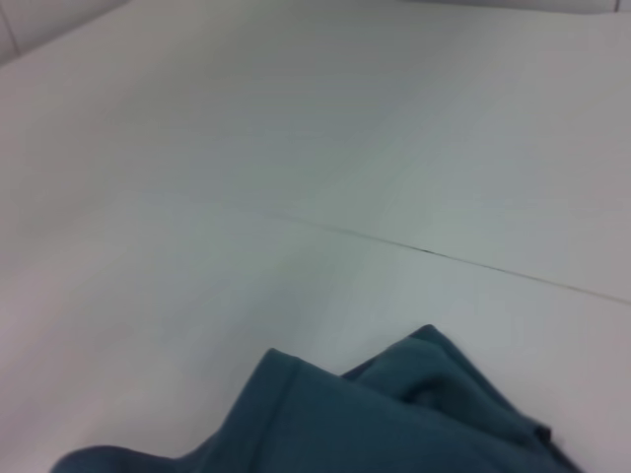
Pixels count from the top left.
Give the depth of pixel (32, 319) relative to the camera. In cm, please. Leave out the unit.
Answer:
46.3
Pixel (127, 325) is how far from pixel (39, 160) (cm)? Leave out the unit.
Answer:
31.0
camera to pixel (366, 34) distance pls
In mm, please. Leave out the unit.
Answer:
865
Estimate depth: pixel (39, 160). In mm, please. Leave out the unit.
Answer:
662
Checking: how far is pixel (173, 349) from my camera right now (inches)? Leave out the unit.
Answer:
16.8
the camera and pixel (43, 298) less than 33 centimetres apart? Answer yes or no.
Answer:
No.
